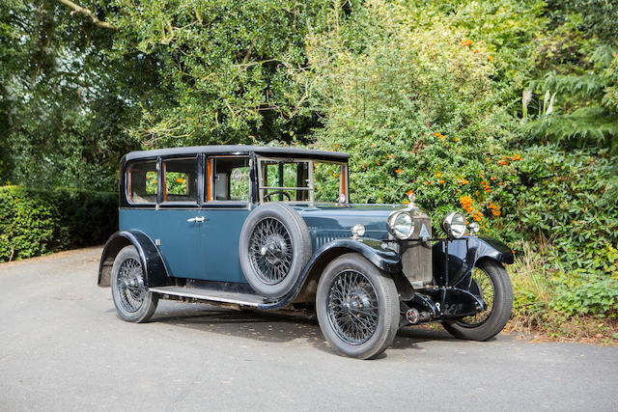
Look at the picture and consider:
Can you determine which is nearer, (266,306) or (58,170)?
(266,306)

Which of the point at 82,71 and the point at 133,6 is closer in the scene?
the point at 133,6

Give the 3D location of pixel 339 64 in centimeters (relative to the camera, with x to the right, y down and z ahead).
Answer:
(64, -297, 1277)

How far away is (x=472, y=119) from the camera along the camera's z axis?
32.7ft

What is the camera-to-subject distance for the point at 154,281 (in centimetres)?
710

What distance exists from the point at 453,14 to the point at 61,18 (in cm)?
1006

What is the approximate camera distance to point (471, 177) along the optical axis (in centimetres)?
913

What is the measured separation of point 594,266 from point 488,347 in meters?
3.12

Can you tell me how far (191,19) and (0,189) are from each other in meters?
5.90

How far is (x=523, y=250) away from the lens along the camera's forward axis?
8.88 m

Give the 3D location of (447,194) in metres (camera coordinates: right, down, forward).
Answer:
(2.00, -0.17, 8.84)

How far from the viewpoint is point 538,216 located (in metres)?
8.90

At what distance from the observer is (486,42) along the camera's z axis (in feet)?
48.1

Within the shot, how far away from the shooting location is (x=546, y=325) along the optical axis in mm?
6645

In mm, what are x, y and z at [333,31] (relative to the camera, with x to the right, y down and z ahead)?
(568, -4029, 14094)

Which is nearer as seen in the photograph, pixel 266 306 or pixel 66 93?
pixel 266 306

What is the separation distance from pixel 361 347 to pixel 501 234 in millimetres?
4675

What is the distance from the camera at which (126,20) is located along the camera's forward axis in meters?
13.8

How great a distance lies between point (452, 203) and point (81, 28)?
12.1 metres

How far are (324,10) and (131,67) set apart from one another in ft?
17.6

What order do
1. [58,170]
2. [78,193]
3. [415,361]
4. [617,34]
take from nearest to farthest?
[415,361]
[617,34]
[78,193]
[58,170]

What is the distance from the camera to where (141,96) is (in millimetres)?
16109

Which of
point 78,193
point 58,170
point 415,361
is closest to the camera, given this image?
point 415,361
